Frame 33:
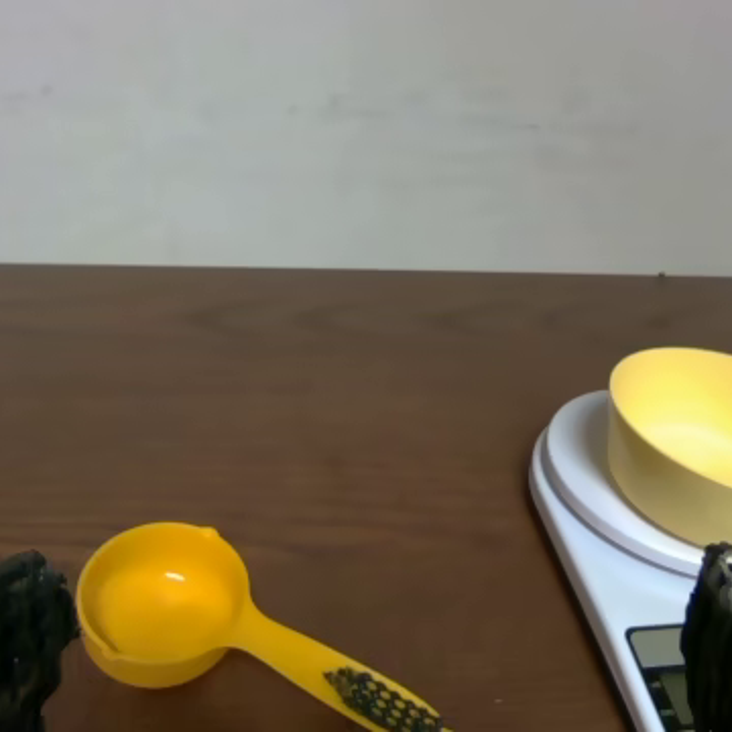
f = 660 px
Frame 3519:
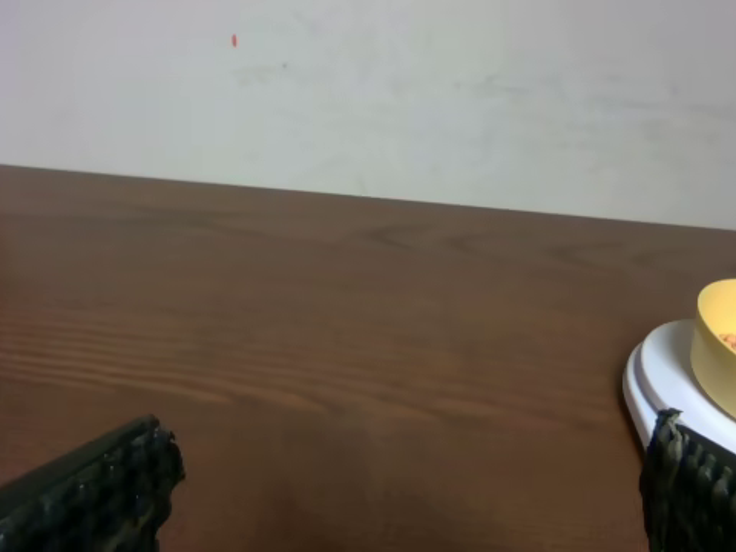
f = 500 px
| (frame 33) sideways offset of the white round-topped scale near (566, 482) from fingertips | right: 9 centimeters |
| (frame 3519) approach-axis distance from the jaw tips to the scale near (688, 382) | 18 centimeters |
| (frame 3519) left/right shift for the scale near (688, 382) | right: 17 centimeters |
